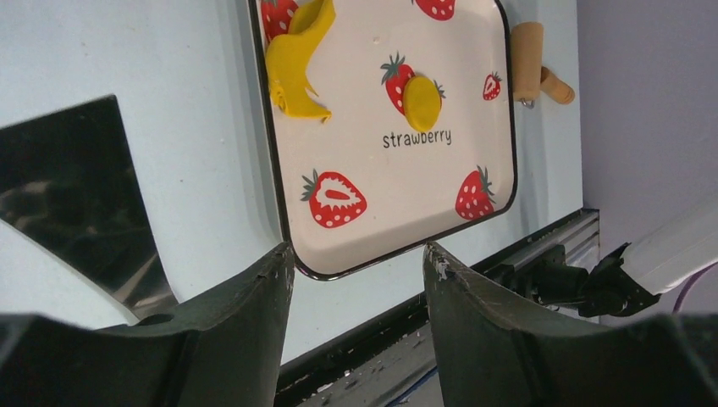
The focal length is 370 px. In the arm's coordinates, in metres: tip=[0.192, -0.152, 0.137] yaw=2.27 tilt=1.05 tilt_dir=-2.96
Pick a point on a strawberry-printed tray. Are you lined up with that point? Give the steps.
Strawberry-printed tray: pixel (384, 186)
Spot straight below the gripper: (232, 229)
Offset right in the picture ≈ 0.143 m
Offset up in the picture ≈ 0.034 m
Picture right, in the arm's axes = (cos(yaw), sin(yaw)) = (cos(2.27), sin(2.27)) = (-0.644, 0.765)
Picture up, in the arm's axes = (-sin(yaw), cos(yaw)) = (-0.765, -0.644)
Move = offset right × picture right + offset up × picture up = 0.143 × (-0.644, 0.765) + 0.034 × (-0.765, -0.644) = (-0.118, 0.087) m
Target = tip + move = (0.192, -0.152) + (-0.118, 0.087) = (0.074, -0.065) m
Distance to move = √((-0.118)² + 0.087²) = 0.147 m
Lined up (within 0.02 m)? 0.147 ≥ 0.02, so no
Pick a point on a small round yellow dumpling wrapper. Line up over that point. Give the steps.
Small round yellow dumpling wrapper: pixel (422, 97)
Spot straight below the gripper: (232, 229)
Offset right in the picture ≈ 0.192 m
Offset up in the picture ≈ 0.123 m
Picture right, in the arm's axes = (cos(yaw), sin(yaw)) = (cos(2.27), sin(2.27)) = (-0.644, 0.765)
Picture up, in the arm's axes = (-sin(yaw), cos(yaw)) = (-0.765, -0.644)
Move = offset right × picture right + offset up × picture up = 0.192 × (-0.644, 0.765) + 0.123 × (-0.765, -0.644) = (-0.218, 0.068) m
Target = tip + move = (0.192, -0.152) + (-0.218, 0.068) = (-0.026, -0.084) m
Distance to move = √((-0.218)² + 0.068²) = 0.228 m
Lined up to begin with (within 0.02 m)? 0.228 ≥ 0.02, so no
